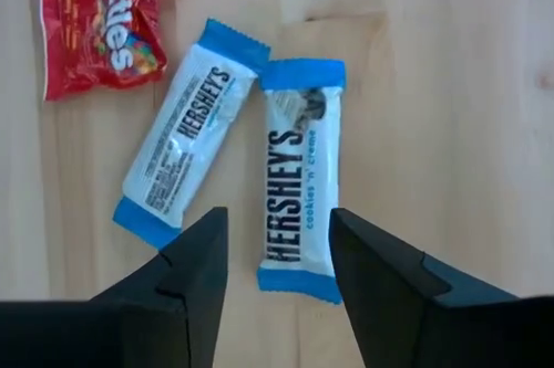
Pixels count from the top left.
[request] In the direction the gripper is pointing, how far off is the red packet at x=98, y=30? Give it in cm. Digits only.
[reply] 6.7
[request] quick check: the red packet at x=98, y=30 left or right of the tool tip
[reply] left
